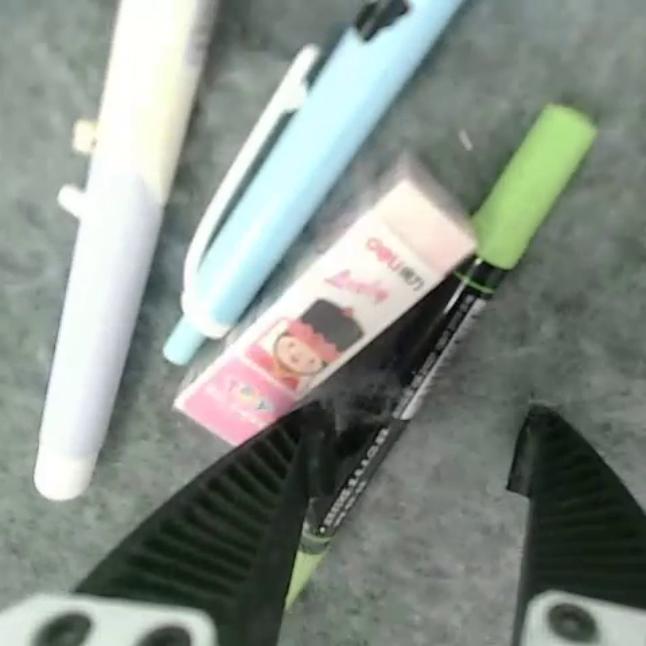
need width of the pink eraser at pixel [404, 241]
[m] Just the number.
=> 0.017
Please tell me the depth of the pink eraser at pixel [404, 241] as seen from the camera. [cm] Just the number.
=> 9.7
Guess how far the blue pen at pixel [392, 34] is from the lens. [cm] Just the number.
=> 8.8
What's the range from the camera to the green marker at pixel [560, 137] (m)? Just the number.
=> 0.096
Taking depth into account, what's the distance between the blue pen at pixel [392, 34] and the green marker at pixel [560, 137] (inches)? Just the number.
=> 1.2
